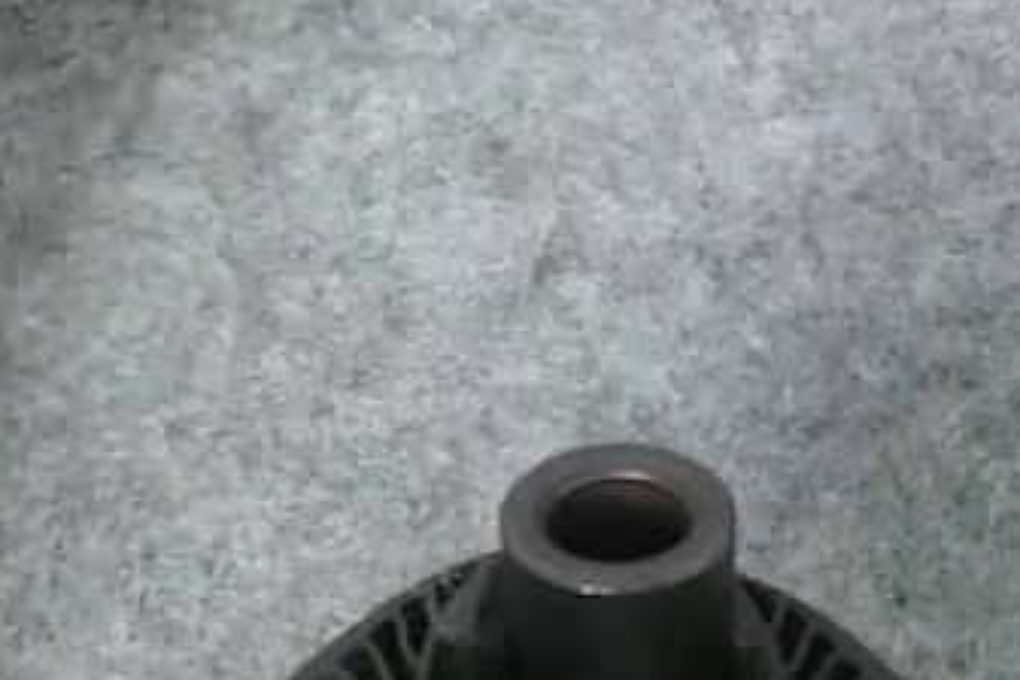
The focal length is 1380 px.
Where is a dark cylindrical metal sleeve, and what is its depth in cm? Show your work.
Position in the image: (608, 605)
Endpoints: (514, 667), (733, 667)
Size in the image = 733 - 514 = 219 px
Real size ≈ 1.8 cm
Depth = focal length × real size / size in the image = 1380 × 1.8 / 219 = 11.3 cm
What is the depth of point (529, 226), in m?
0.243
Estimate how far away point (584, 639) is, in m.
0.111
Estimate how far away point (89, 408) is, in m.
0.238
